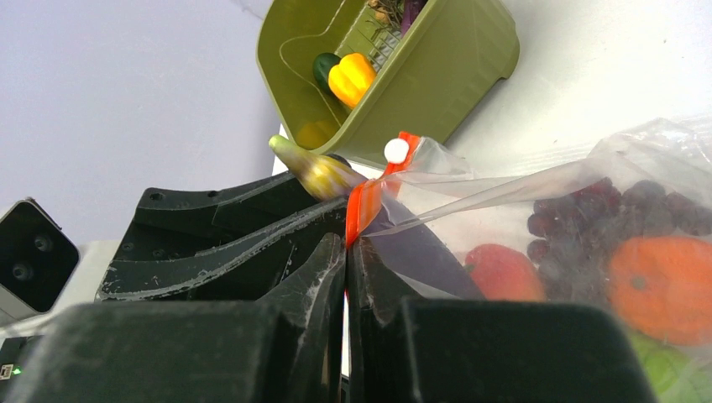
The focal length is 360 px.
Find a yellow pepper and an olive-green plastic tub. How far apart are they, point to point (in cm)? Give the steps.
Yellow pepper: at (352, 75), depth ≈ 52.4 cm
Olive-green plastic tub: at (441, 66), depth ≈ 35.8 cm
Gap in the image plane ≈ 10.1 cm
Depth gap = 52.4 − 35.8 = 16.6 cm
Total distance = √(gap in the image plane² + depth gap²) = √(10.1² + 16.6²) = 19.4 cm
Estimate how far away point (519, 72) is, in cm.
41.5
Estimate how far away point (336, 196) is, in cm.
17.4
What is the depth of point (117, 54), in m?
0.692
